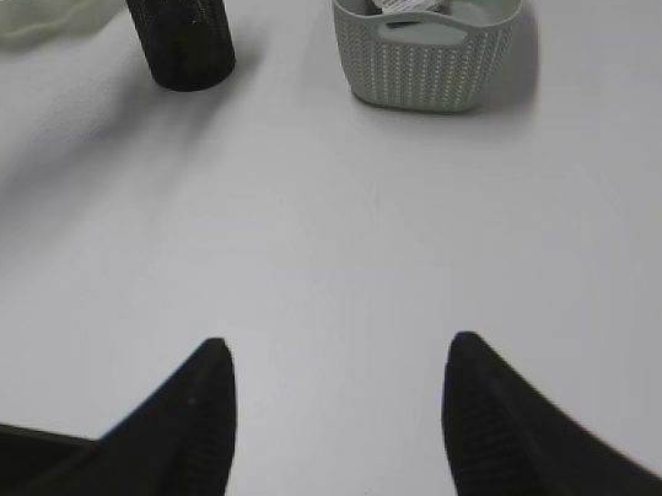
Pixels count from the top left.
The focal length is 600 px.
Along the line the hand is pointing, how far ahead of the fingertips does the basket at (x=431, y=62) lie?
38.3 cm.
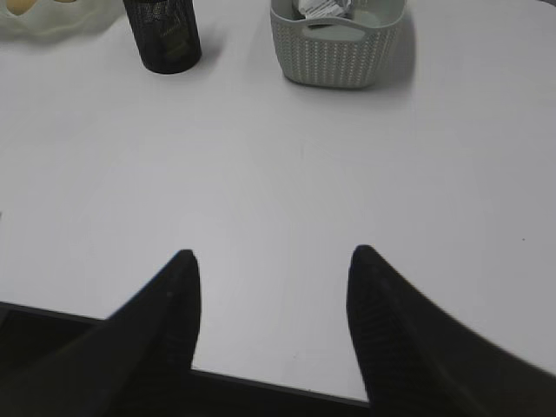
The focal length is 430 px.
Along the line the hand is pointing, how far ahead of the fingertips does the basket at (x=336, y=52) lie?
38.4 cm.
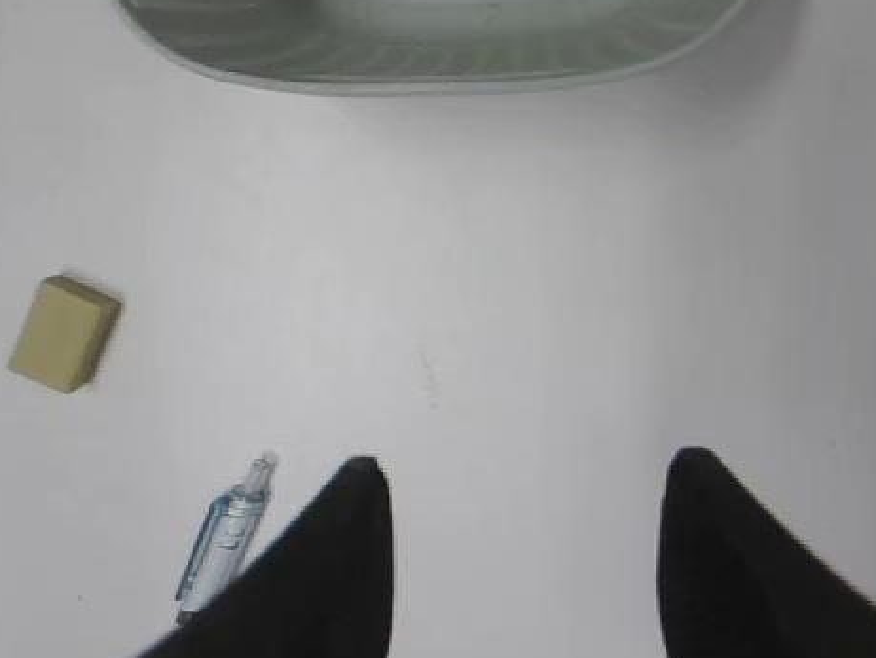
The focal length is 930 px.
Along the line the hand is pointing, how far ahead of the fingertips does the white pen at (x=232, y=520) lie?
15.7 cm.
